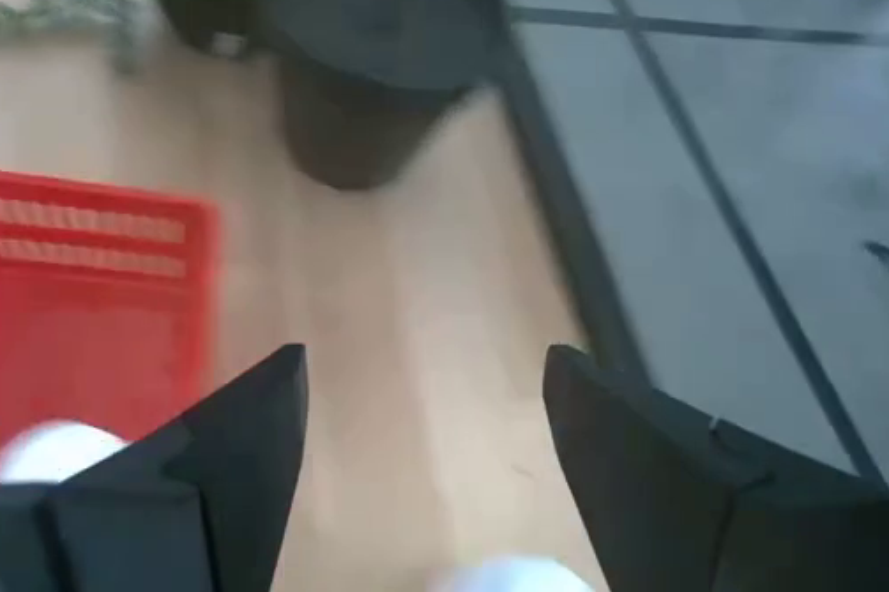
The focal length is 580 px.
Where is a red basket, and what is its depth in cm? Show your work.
Position in the image: (34, 317)
Edge pixels: (4, 443), (18, 175)
Size in the image = √((18 - 4)² + (443 - 175)²) = 268 px
Physical size ≈ 10.7 cm
Distance from the camera = focal length · physical size / size in the image = 580 · 10.7 / 268 = 23.2 cm
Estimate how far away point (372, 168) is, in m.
0.30
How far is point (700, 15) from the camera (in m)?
2.05
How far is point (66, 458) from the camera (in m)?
0.17
